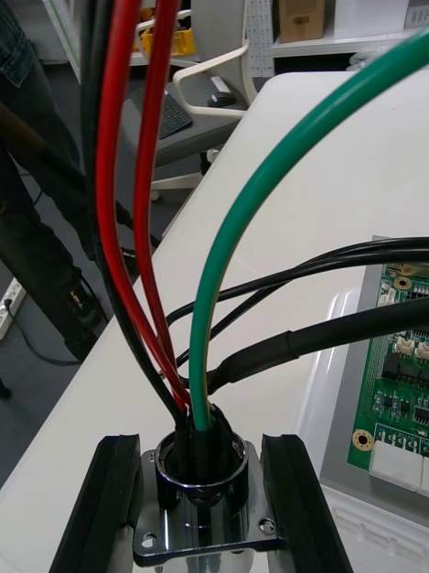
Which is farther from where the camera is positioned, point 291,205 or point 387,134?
point 387,134

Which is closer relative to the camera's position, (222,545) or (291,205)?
(222,545)

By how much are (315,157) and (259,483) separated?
53.8cm

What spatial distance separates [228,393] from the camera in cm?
34.6

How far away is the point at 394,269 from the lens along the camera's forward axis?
8.50 inches

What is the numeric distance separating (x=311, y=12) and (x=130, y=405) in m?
2.412

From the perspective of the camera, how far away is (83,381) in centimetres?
38.6

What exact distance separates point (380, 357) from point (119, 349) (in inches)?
11.47

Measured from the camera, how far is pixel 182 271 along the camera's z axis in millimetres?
457

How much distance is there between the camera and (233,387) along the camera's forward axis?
1.144ft

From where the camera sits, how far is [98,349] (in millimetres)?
409

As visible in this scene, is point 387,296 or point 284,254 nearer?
point 387,296

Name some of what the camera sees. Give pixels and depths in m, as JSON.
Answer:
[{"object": "round metal socket", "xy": [201, 534], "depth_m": 0.084}]

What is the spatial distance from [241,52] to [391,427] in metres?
1.083

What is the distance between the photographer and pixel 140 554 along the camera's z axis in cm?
7.9

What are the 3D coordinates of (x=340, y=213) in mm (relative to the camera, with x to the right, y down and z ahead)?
(163, -94, 466)

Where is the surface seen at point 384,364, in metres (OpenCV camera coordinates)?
(0.086, 0.040, 0.182)

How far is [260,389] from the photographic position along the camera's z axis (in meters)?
0.343
